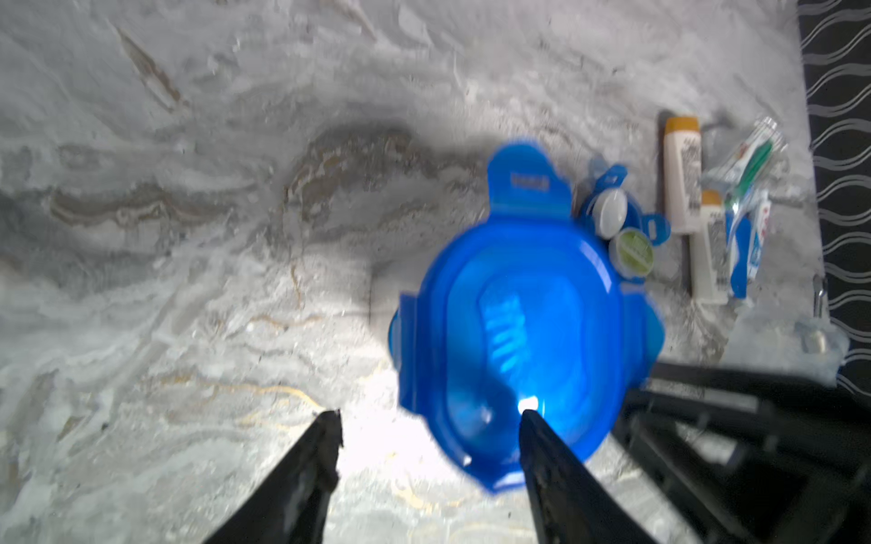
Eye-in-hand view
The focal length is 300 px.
Which one is less deep in the scene, the white bottle at 682,144 or the blue lid at 509,333?
the blue lid
Give me the longest visible dimension of the white bottle at 682,144.
approximately 4.7 in
